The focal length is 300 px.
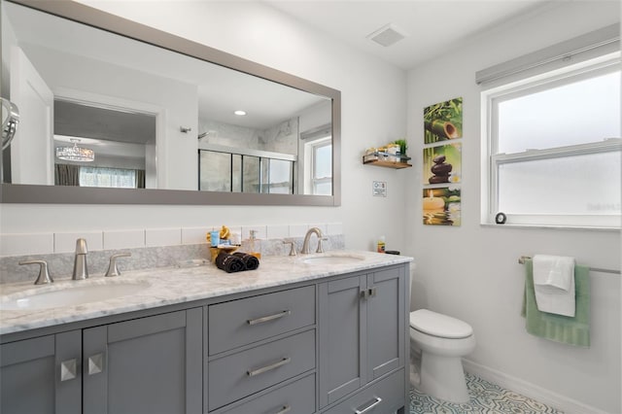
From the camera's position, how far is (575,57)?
5.81 ft

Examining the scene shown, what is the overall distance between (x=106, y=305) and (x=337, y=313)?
0.95 m

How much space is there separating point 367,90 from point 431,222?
1.20 meters

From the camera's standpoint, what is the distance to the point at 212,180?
166 cm

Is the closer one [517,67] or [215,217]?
[215,217]

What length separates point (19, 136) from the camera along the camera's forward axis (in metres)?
1.17

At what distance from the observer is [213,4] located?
5.42 ft

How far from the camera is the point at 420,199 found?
258cm

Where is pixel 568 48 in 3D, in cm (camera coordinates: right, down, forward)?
(153, -94, 178)

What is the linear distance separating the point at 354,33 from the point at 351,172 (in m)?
1.00

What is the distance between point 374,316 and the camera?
1.60 metres

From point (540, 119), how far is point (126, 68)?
8.19 ft

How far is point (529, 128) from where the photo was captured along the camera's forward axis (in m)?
2.08

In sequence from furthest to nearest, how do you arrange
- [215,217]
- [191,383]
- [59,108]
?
[215,217] → [59,108] → [191,383]

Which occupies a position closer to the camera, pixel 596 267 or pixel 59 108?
pixel 59 108

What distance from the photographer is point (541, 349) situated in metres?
1.90

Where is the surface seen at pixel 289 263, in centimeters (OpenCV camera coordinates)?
(-12, 31, 162)

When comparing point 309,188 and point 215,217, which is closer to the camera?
point 215,217

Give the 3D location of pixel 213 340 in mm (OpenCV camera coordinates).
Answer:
(-343, 470, 1050)

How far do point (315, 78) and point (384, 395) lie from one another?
203 centimetres

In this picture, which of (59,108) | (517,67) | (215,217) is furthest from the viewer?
(517,67)

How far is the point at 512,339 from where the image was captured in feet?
6.67

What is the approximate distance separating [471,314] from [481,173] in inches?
41.8
